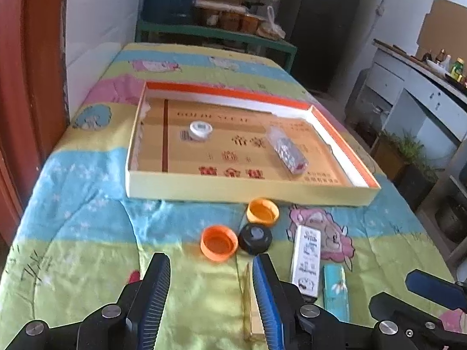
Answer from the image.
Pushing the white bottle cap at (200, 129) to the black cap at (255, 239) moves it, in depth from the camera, closer
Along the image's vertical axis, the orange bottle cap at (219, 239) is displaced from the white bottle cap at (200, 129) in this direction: down.
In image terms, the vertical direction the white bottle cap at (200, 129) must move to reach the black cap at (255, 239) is down.
